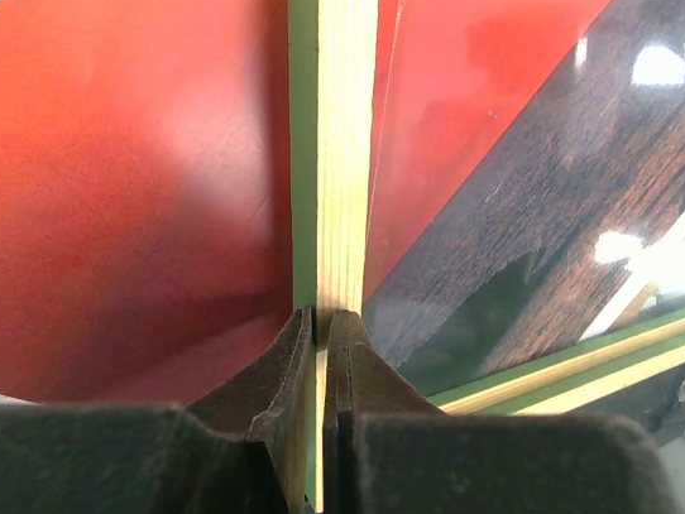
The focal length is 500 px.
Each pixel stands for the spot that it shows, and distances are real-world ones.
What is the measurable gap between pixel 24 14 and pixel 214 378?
11.0 cm

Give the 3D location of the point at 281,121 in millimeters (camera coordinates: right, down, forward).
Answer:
(-17, -37, 136)

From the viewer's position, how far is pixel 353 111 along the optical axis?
12.3 centimetres

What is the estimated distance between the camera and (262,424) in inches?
2.64

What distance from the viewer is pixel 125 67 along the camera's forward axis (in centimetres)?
11.4

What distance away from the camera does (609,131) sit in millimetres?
202

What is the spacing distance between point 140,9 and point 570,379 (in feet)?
0.788

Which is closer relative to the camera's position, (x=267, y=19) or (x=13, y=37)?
(x=13, y=37)

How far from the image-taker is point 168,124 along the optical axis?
0.123 metres

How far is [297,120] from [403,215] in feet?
0.182

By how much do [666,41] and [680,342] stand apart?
0.643 ft

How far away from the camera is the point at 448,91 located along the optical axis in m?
0.157

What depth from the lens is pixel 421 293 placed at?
0.190 m

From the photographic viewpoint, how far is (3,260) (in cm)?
11.9

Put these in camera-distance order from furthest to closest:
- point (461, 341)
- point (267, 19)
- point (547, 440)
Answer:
point (461, 341) > point (267, 19) > point (547, 440)

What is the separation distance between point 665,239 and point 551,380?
0.324 feet

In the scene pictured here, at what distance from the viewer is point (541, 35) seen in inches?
6.50

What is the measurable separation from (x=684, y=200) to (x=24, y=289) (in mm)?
288

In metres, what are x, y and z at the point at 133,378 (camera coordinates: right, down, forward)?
(-0.063, 0.036, 0.148)

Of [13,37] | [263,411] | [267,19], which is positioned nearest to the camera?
[263,411]

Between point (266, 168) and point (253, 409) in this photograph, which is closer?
point (253, 409)

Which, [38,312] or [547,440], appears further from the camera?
[38,312]

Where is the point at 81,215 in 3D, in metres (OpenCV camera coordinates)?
(-0.065, -0.010, 0.123)
